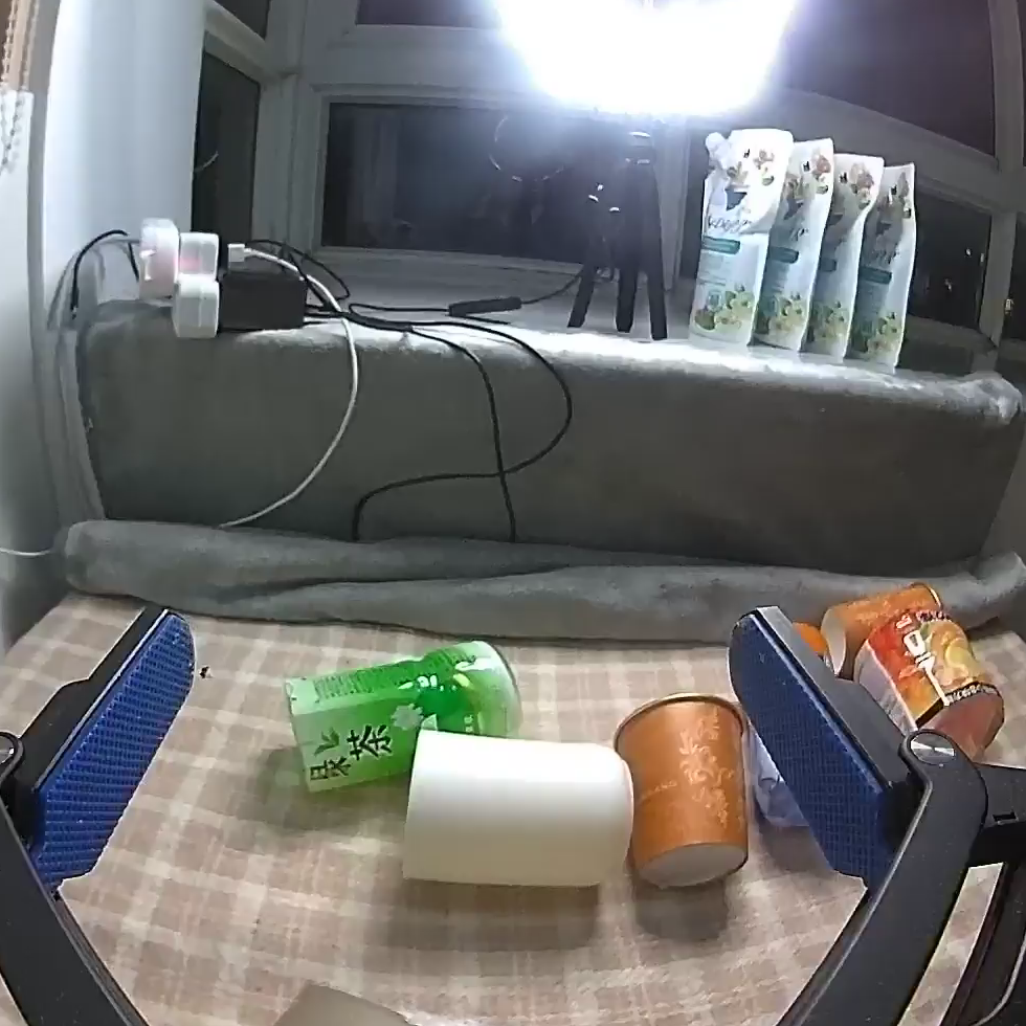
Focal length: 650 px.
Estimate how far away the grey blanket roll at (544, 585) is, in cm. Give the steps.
True size ≈ 6.8 cm
Opposite edges: (542, 638), (546, 546)
Size in the image = √((546 - 542)² + (638 - 546)²) = 92 px
Distance from the camera = focal length × true size / size in the image = 650 × 6.8 / 92 = 48.0 cm
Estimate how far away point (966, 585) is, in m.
0.423
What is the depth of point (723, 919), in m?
0.219
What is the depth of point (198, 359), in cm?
44.2
